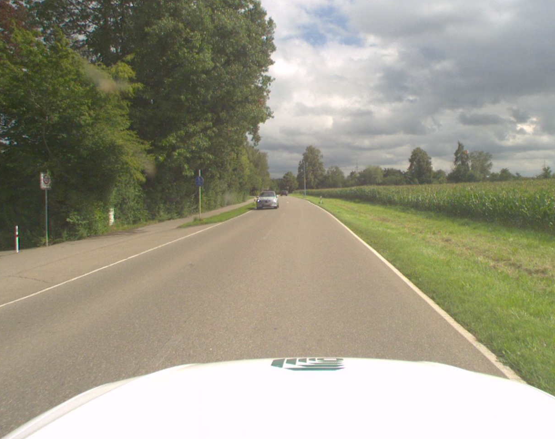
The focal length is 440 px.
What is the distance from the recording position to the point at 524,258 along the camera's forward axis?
390 inches

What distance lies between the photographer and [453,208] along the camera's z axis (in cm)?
2533

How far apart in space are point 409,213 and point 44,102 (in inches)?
872

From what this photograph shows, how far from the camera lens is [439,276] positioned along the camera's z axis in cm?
748

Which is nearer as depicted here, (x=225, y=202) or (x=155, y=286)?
(x=155, y=286)

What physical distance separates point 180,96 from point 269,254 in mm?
18557

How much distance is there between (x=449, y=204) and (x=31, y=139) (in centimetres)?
2180

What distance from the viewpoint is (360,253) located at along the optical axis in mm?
10523

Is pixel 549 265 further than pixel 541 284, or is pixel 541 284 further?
pixel 549 265

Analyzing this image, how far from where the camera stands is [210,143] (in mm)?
28459

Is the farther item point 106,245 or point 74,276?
point 106,245

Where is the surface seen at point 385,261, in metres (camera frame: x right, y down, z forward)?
(2.30, 0.87, 9.31)

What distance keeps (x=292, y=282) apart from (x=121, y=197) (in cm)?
2011

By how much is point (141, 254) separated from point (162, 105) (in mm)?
17441

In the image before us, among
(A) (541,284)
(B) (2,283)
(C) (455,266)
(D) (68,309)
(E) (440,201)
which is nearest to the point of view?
(D) (68,309)

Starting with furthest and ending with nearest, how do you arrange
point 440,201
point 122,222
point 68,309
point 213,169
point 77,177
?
point 213,169
point 440,201
point 122,222
point 77,177
point 68,309

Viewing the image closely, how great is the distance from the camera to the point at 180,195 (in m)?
36.1

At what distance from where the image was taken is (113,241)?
17289mm

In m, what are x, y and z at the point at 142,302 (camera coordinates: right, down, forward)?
(-1.89, 1.13, 6.47)

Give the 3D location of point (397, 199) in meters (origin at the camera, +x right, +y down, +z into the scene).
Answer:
(10.92, -1.84, 39.48)

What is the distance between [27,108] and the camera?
59.5 ft

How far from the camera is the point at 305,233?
15917 millimetres

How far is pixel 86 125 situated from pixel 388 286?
618 inches
